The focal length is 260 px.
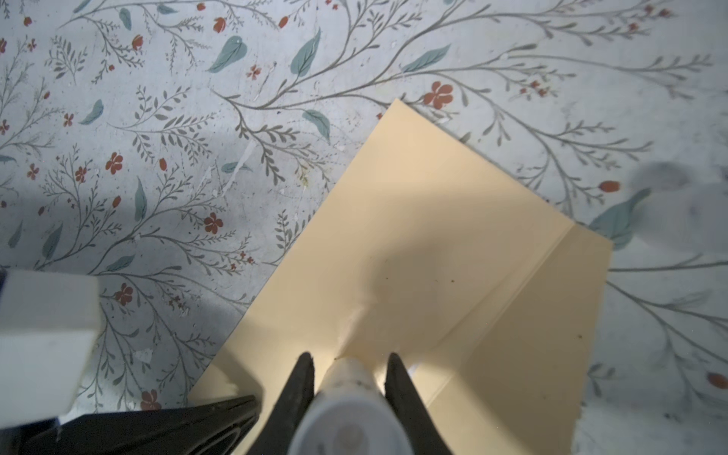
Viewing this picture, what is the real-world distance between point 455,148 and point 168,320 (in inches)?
8.42

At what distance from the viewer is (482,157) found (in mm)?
138

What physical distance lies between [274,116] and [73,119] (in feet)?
0.626

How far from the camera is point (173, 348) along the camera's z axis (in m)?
0.174

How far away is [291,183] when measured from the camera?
0.538ft

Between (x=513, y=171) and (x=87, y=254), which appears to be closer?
(x=513, y=171)

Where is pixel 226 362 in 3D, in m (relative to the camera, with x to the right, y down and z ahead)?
(-0.079, 0.084, 0.163)

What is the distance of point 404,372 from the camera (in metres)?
0.083

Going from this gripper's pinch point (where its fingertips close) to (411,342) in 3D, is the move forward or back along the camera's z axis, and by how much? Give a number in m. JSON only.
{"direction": "forward", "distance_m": 0.041}

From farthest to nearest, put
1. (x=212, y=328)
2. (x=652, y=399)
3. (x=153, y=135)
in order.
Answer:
(x=153, y=135), (x=212, y=328), (x=652, y=399)

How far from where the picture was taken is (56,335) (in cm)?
6.4

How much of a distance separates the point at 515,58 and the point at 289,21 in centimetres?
14.4

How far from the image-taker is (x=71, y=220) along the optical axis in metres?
0.207

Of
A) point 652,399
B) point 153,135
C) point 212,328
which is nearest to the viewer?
point 652,399

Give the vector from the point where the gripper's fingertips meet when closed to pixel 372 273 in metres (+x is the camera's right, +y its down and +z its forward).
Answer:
(0.013, -0.023, 0.048)

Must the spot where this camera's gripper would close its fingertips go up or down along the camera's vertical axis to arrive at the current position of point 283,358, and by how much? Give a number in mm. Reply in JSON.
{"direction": "down", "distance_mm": 26}

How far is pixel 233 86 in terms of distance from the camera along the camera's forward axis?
0.181m

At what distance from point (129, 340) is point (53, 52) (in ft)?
0.831

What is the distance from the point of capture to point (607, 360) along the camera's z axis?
11.9cm

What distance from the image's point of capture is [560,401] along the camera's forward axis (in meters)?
0.120

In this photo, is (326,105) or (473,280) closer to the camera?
(473,280)

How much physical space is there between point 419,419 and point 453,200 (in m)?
0.100

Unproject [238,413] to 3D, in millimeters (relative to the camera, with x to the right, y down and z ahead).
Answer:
(-61, 97, 138)

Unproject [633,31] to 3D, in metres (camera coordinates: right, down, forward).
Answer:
(0.141, -0.089, 0.127)

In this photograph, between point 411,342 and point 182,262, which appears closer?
point 411,342

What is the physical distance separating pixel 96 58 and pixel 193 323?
228 mm

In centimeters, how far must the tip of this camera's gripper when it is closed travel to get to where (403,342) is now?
5.2
